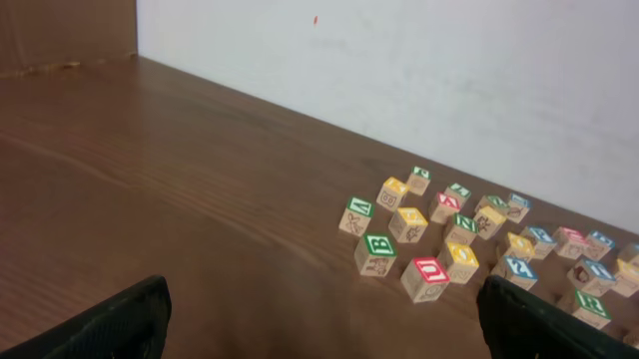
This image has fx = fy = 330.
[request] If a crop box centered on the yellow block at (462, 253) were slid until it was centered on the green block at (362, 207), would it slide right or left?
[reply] left
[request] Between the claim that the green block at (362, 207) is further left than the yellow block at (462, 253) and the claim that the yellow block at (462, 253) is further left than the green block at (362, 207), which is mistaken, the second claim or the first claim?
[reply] the second claim
